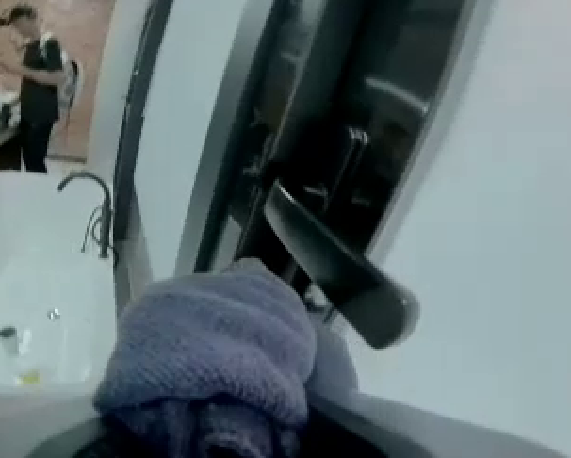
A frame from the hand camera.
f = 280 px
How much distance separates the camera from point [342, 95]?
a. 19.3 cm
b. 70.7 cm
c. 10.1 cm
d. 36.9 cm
a
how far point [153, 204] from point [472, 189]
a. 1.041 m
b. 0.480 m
a
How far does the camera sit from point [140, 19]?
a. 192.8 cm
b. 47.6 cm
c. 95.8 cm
a
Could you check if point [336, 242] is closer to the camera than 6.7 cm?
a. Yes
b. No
b
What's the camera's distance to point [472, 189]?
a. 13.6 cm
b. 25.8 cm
a
